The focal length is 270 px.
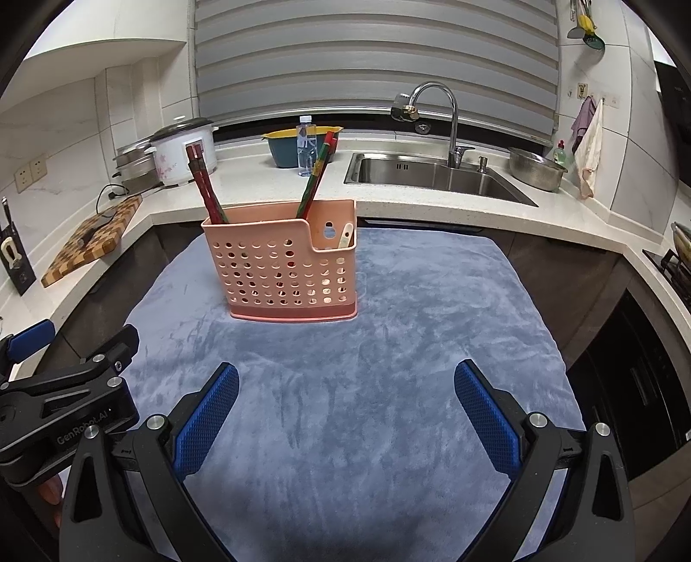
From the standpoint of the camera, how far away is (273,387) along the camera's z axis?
274mm

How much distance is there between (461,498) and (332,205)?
35.1 cm

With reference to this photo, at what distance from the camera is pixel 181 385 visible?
26.7cm

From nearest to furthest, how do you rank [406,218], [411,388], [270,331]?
[411,388] < [270,331] < [406,218]

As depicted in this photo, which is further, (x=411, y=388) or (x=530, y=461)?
(x=411, y=388)

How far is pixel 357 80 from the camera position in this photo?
834 millimetres

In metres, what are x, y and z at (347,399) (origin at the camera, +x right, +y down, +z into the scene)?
(0.001, 0.113, 0.263)

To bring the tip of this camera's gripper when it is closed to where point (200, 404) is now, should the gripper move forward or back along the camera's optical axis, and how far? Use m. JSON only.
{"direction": "back", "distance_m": 0.049}

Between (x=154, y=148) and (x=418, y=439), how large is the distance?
1.068 m

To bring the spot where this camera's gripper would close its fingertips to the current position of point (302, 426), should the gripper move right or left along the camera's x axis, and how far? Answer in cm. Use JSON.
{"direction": "left", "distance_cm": 4.6}

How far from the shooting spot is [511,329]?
12.68 inches

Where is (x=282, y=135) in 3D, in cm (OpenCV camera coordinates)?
(-23.7, -56.7, 84.6)

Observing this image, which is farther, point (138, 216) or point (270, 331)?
point (138, 216)

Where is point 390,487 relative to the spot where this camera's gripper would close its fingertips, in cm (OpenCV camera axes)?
(3.8, 13.9, 6.0)

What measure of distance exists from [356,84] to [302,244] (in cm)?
96.5

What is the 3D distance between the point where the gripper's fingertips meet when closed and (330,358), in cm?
18.1

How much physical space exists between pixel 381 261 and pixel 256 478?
14.75 inches

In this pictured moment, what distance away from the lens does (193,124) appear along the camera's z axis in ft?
2.191

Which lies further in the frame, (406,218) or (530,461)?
(406,218)

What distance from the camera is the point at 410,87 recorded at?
833 mm

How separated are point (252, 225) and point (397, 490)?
0.300 meters

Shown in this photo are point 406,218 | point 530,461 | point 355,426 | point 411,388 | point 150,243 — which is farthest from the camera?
point 150,243

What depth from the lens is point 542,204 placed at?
25.03 inches

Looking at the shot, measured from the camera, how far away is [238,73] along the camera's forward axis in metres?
0.800

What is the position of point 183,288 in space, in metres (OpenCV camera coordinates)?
(-0.292, -0.003, 0.415)

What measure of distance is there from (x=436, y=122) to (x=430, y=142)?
111 mm

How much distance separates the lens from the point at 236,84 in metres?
0.837
